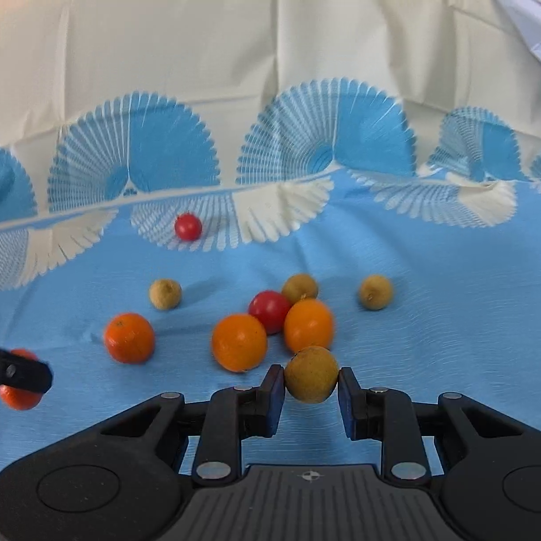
- With an aperture of 0.01 m, is the gripper too narrow for the small tan-brown longan located at 311,374?
- Yes.
- Which way does the small tan-brown longan located at 311,374 need to move relative to the camera to reach the red fruit located at 269,310, farther or closer?
- Farther.
- Judging by depth from the camera, is the brown longan located at 300,287 closer or farther than the small tan-brown longan located at 311,374?
- Farther.
- With respect to the picture, does the brown longan located at 300,287 head down or up to reach the small tan-brown longan located at 311,374?
- Down.
